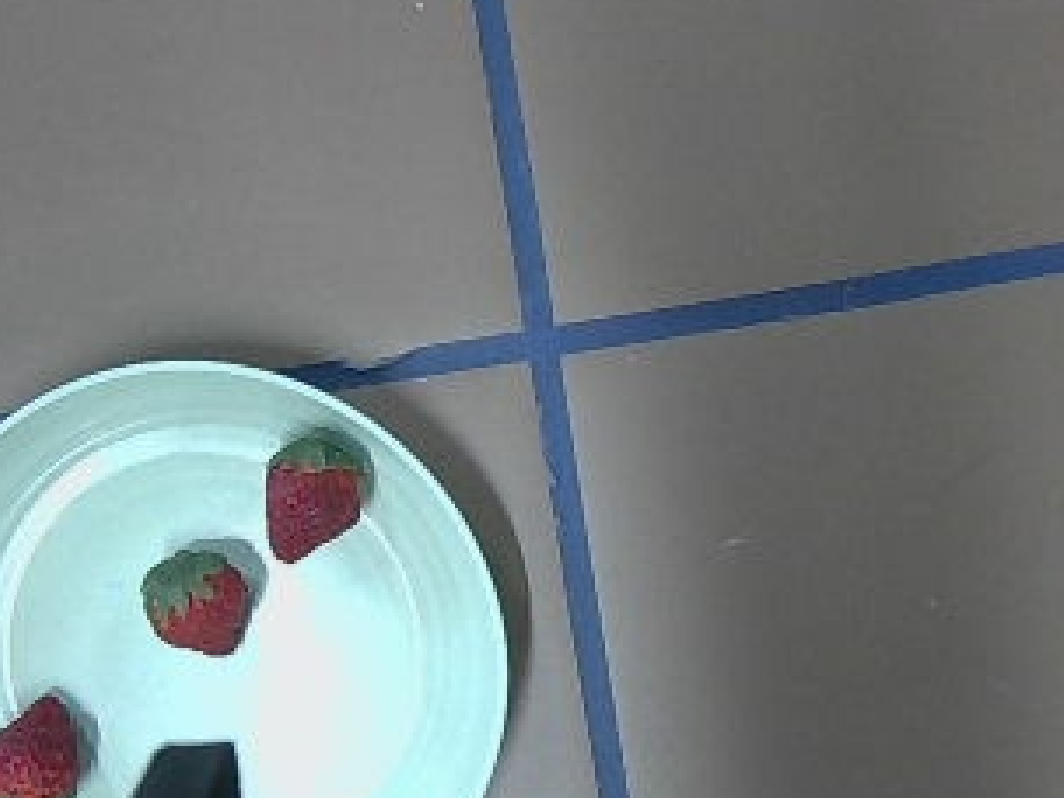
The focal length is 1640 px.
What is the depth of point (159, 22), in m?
0.519
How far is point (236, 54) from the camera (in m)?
0.519
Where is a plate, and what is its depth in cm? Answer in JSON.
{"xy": [355, 701], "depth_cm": 53.1}
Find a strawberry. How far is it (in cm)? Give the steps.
Position in the image: (194, 589)
Endpoints: (142, 585), (250, 612)
Apparent span = √((250 - 142)² + (612 - 585)²) = 111 px
Physical span ≈ 3.4 cm
Distance = focal length × physical span / apparent span = 1640 × 3.4 / 111 = 50.2 cm
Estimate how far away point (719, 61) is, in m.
0.513
